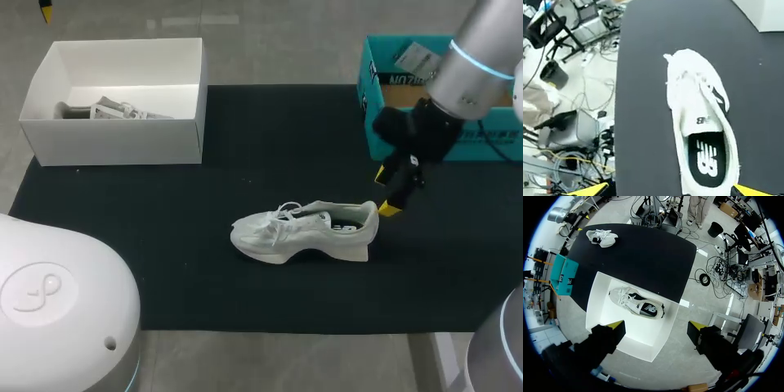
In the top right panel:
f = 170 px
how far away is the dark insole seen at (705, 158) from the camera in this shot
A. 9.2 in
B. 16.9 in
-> A
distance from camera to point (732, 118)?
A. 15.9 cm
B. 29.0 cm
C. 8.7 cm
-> B
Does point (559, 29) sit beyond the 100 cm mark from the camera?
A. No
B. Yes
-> B
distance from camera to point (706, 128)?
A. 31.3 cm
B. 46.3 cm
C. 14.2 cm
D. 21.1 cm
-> D
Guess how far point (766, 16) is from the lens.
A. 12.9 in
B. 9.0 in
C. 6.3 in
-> A
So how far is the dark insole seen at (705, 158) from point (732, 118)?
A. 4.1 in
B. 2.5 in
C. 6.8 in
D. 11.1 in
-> A
